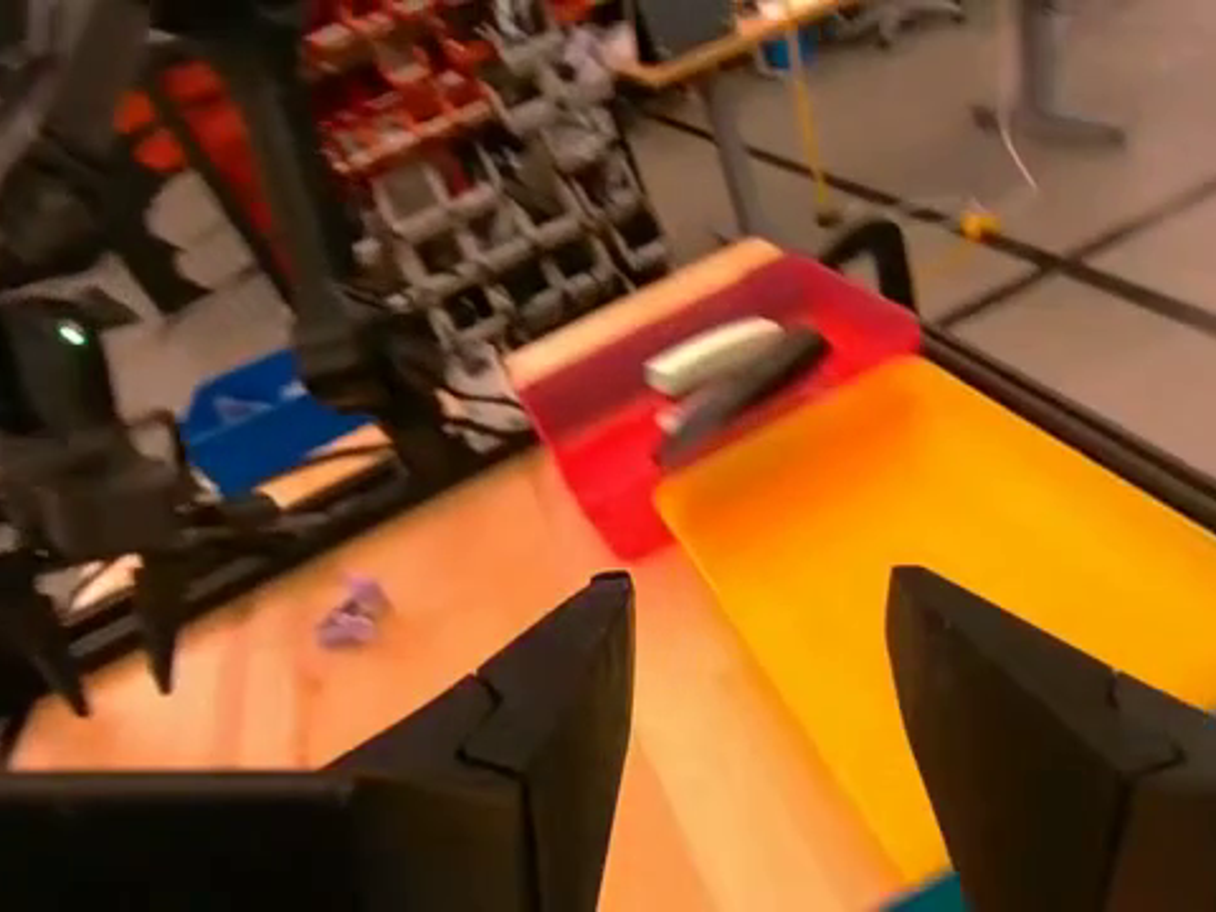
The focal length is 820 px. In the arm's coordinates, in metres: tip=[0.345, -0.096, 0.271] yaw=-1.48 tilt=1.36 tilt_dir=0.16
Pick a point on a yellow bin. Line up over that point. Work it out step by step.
Yellow bin: pixel (979, 518)
Spot straight below the gripper: below the image
Gap right in the image ≈ 0.083 m
Gap up in the image ≈ 0.294 m
Image right, in the arm's axes = (cos(yaw), sin(yaw)) = (cos(-1.48), sin(-1.48)) = (0.091, -0.996)
Image up, in the arm's axes = (-sin(yaw), cos(yaw)) = (0.996, 0.091)
Move = gap right × image right + gap up × image up = 0.083 × (0.091, -0.996) + 0.294 × (0.996, 0.091) = (0.300, -0.056) m
New position = tip + move = (0.345, -0.096) + (0.300, -0.056) = (0.645, -0.152) m
Length of the move = √(0.300² + (-0.056)²) = 0.305 m
Lined up before moving (within 0.02 m)? 0.305 ≥ 0.02, so no
